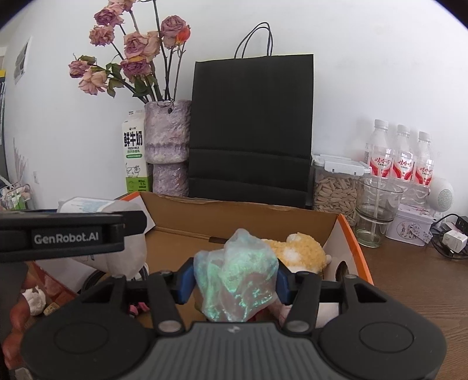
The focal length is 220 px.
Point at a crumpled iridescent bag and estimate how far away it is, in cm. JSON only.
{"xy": [235, 277], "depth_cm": 10.9}
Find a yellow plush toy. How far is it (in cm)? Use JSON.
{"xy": [304, 251], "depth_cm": 22.7}
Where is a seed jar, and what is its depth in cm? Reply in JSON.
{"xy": [336, 187], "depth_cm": 37.7}
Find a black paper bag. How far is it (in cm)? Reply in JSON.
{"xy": [251, 125], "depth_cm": 39.5}
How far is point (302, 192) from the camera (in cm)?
40.0
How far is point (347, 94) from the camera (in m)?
0.395
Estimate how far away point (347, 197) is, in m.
0.376
